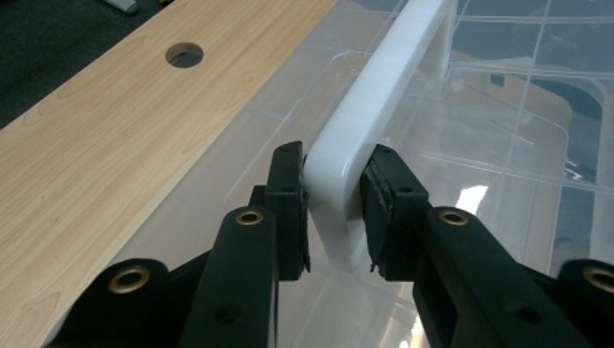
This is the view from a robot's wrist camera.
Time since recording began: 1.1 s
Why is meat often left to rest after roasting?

Resting lets the juices settle back into the meat, so less runs out when it is cut.

Depth estimate for the white handle at x=379, y=107, please. (Unit: millimeters)

107 mm

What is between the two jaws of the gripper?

A white plastic handle

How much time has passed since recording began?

1.1 s

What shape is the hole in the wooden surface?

The hole in the wooden surface is round.

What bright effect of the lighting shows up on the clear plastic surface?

Shiny white reflections

